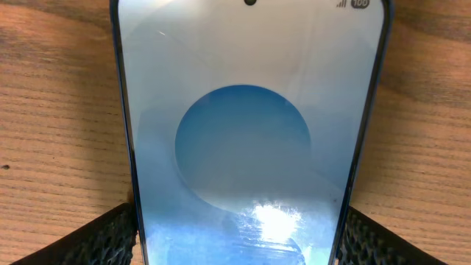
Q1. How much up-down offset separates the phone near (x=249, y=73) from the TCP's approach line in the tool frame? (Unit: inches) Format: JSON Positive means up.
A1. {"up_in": 2.2}

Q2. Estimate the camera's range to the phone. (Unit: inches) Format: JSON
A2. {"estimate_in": 2.8}

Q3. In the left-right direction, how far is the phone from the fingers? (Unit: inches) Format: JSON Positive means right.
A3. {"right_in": 0.2}

